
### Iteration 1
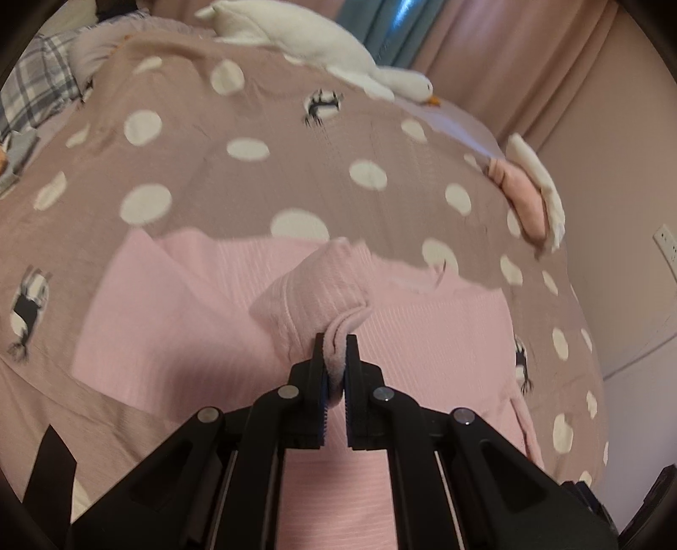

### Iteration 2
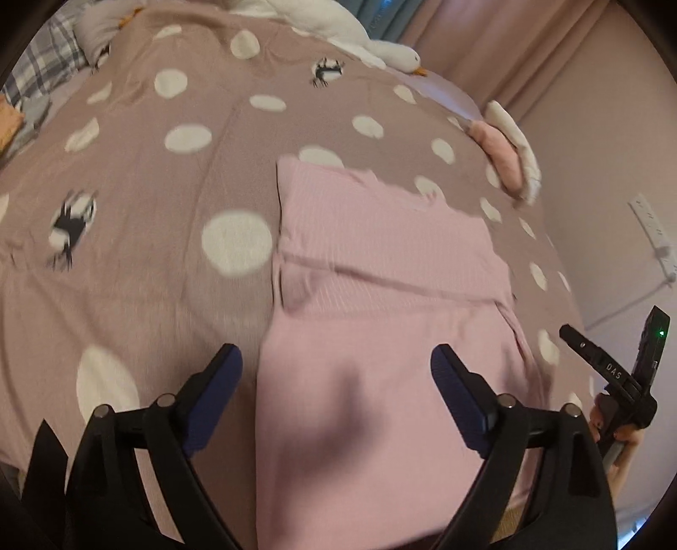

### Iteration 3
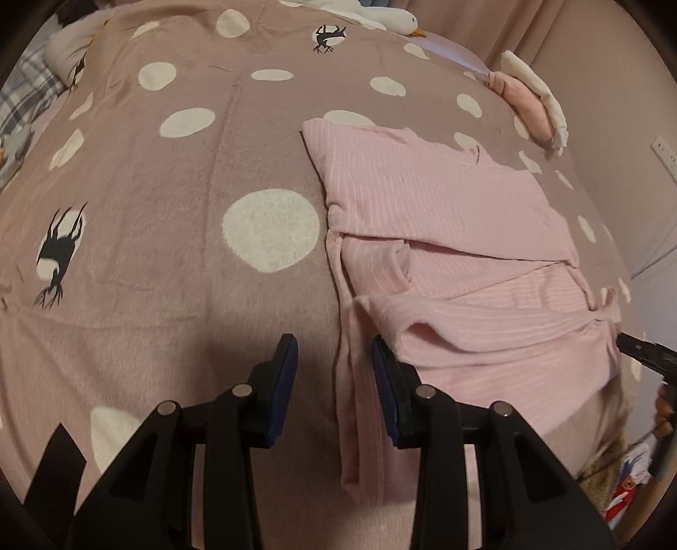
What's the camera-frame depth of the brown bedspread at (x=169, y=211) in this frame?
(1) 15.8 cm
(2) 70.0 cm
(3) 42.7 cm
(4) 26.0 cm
1
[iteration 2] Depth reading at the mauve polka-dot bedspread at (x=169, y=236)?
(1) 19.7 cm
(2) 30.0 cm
1
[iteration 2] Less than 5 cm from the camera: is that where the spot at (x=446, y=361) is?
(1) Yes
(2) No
2
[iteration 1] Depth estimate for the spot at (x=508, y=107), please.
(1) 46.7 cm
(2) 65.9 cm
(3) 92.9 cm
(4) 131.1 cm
3
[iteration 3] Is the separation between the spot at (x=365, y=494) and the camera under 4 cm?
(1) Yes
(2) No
2
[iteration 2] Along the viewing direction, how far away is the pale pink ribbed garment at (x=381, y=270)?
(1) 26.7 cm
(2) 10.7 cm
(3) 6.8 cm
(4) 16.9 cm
1
